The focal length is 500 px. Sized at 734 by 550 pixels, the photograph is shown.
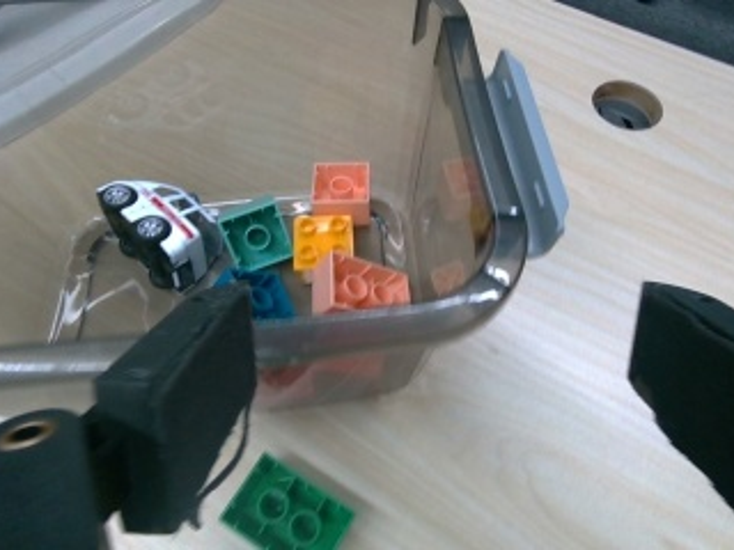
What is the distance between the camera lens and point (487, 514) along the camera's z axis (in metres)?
0.223

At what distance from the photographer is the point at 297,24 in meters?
0.389

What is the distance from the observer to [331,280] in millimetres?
245

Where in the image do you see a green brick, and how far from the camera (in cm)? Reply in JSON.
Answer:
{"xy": [290, 514], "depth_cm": 21.6}

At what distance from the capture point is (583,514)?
221mm

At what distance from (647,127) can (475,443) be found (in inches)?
10.25

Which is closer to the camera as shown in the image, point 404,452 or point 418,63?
point 418,63

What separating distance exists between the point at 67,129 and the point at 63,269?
10.9 centimetres

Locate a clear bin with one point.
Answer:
(492, 269)

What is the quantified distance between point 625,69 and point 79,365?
39.4 centimetres

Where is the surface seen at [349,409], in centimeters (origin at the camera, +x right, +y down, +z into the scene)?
(-0.8, 6.7, 24.9)

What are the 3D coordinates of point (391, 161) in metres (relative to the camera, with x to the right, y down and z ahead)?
(0.016, -0.072, 0.315)

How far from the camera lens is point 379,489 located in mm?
231

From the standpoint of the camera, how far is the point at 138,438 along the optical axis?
0.068 m

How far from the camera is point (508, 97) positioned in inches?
7.74

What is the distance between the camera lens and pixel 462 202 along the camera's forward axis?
0.576 ft

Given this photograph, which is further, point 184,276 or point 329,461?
point 184,276

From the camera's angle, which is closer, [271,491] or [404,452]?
[271,491]

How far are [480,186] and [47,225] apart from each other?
0.896 feet

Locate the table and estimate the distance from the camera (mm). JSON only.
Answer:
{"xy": [647, 218], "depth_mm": 296}

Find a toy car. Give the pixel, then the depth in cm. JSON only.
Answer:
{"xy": [157, 228], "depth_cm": 24.6}
